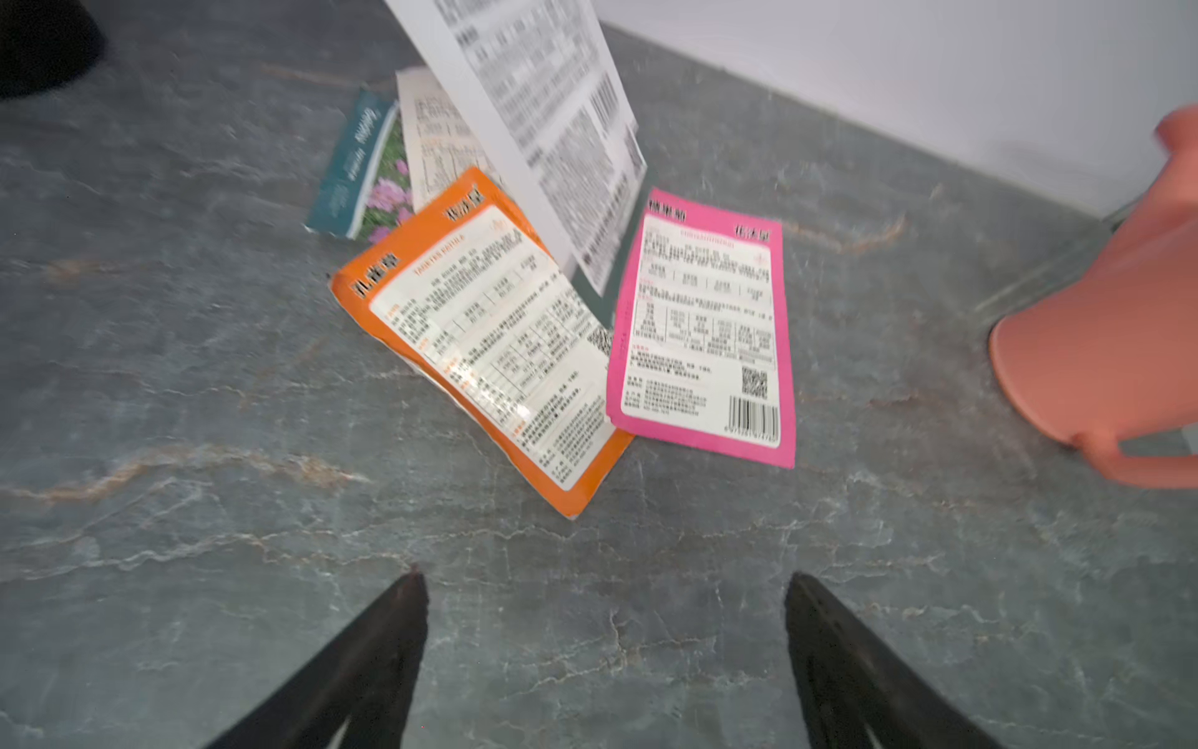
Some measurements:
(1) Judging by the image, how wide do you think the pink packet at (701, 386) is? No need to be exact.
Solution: 11cm
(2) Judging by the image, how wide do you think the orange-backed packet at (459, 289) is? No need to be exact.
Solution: 9cm
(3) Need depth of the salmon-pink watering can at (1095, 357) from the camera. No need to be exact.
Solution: 25cm
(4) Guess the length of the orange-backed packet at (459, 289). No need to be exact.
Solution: 17cm
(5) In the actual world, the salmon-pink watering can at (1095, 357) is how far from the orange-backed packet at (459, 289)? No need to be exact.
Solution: 37cm
